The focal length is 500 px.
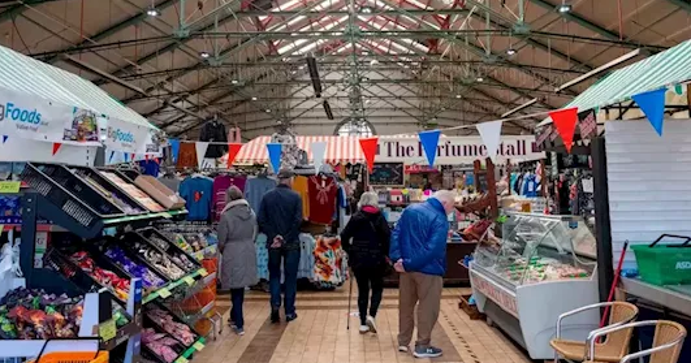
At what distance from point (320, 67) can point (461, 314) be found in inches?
689

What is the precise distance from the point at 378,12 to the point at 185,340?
10319 millimetres

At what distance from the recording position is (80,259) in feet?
11.0

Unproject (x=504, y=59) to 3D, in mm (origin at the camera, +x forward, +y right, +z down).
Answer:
(15061, 4793, -3689)

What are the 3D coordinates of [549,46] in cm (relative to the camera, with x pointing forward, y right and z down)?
(1465, 601, -398)

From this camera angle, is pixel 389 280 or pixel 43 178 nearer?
pixel 43 178

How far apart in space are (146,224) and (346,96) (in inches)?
829

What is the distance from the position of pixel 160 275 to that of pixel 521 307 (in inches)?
117

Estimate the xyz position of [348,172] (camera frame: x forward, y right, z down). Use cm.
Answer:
(1496, 9, -27)

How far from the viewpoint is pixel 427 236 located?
15.5 ft

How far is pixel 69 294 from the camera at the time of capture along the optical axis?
296 cm

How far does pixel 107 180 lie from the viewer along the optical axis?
13.0ft

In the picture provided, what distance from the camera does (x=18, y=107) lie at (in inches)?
117

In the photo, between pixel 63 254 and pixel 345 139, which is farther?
pixel 345 139

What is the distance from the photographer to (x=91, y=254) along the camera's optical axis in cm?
354

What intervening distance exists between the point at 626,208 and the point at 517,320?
170cm

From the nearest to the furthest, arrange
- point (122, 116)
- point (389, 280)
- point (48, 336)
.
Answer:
1. point (48, 336)
2. point (122, 116)
3. point (389, 280)

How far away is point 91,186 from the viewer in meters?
3.45

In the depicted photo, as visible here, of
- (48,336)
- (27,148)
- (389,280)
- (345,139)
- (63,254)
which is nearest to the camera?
(48,336)

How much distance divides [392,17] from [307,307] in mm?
14083

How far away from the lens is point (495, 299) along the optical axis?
16.8 ft

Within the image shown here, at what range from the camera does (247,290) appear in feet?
27.1

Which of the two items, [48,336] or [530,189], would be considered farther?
[530,189]
